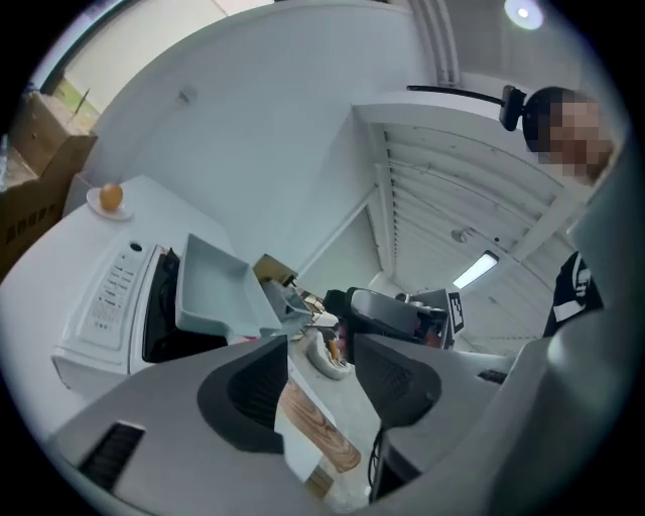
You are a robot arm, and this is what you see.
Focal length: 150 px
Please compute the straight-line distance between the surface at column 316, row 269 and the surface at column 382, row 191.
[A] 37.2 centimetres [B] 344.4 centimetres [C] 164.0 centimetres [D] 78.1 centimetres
C
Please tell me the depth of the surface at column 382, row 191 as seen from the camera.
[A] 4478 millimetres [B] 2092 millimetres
B
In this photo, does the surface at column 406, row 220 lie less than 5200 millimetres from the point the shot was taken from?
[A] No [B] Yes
B
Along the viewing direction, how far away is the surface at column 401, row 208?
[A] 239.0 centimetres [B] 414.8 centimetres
A
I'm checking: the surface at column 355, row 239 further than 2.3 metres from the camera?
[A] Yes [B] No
A
